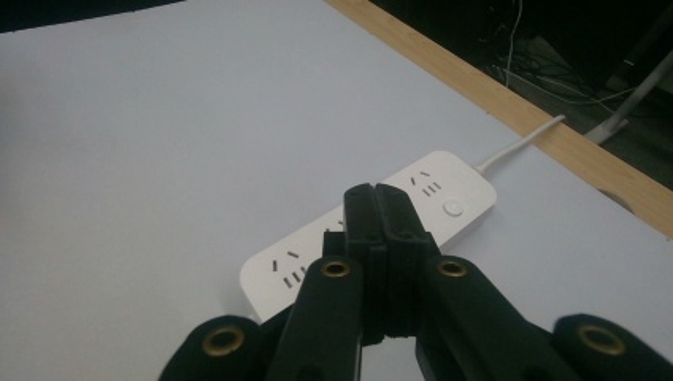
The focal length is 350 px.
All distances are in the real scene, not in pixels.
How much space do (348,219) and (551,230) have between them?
10.93 inches

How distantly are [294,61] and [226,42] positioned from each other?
92 mm

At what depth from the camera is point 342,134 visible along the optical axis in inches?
13.59

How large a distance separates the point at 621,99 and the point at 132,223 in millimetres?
2265

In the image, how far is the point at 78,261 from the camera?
0.24 metres

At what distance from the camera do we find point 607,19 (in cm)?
150.6

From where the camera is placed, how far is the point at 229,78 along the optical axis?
38.3cm

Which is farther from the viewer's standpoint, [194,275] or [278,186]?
[278,186]

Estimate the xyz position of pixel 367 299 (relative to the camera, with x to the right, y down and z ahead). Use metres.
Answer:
(0.007, 0.025, 0.078)

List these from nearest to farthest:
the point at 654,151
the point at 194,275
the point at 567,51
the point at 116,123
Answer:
1. the point at 194,275
2. the point at 116,123
3. the point at 654,151
4. the point at 567,51

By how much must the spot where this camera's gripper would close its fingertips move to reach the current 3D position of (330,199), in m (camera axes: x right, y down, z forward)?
(-0.013, 0.001, 0.181)

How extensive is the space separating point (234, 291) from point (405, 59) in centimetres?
35.3

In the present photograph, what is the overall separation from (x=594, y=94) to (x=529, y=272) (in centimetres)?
198.8

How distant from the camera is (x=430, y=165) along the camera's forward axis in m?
0.28

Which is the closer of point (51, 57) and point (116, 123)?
point (116, 123)

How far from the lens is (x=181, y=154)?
1.007ft

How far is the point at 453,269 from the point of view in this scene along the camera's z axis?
7.1cm

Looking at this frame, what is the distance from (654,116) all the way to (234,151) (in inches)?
86.28

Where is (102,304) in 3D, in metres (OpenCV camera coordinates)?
(-0.151, 0.074, 0.221)

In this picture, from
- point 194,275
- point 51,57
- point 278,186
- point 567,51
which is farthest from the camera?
point 567,51

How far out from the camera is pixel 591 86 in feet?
5.82

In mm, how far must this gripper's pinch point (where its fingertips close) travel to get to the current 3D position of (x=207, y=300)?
166

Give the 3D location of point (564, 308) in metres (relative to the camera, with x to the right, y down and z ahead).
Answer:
(0.168, 0.088, 0.252)

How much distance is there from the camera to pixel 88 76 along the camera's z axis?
1.181 ft

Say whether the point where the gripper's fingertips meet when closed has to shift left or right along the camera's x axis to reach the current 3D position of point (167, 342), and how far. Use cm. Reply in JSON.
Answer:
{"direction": "left", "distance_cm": 11.3}

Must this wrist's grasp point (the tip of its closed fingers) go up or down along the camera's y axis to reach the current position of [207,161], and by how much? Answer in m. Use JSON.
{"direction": "up", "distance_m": 0.032}

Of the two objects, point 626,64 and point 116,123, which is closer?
point 116,123
